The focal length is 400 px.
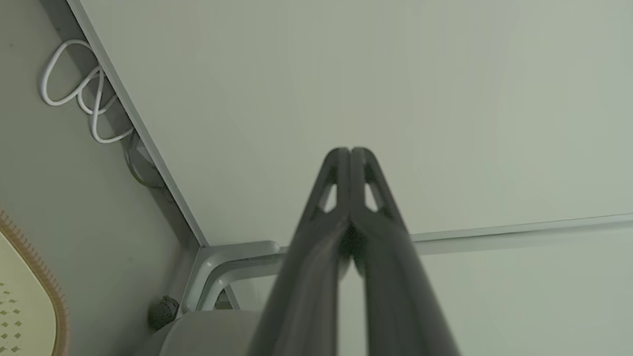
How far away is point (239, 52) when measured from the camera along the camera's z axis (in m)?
0.648

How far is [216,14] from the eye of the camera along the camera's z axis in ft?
1.993

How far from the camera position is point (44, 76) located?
2.115 feet

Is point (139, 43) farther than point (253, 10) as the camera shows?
Yes

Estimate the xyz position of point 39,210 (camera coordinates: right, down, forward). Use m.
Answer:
(-0.413, 0.047, 0.636)

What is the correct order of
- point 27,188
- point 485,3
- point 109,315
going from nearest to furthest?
point 485,3 → point 27,188 → point 109,315

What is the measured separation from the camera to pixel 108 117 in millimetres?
787

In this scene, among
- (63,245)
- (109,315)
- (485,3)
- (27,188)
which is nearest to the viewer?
(485,3)

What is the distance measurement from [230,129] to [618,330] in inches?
46.83

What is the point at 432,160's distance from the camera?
758mm

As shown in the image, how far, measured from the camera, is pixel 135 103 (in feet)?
2.412

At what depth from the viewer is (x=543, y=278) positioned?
3.131 feet

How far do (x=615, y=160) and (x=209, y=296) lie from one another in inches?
36.67

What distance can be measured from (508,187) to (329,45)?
0.471m

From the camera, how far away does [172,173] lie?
842mm

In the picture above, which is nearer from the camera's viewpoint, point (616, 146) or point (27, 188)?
point (27, 188)

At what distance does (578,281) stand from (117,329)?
1.026 meters

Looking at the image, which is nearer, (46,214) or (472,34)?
(472,34)

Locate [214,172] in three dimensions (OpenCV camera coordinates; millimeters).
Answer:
(-204, -13, 829)

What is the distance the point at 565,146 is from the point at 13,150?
2.989 ft

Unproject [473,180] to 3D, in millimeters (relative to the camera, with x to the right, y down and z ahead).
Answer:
(317, 5, 779)

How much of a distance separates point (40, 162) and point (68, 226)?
0.115 metres

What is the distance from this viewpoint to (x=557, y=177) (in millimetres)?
755
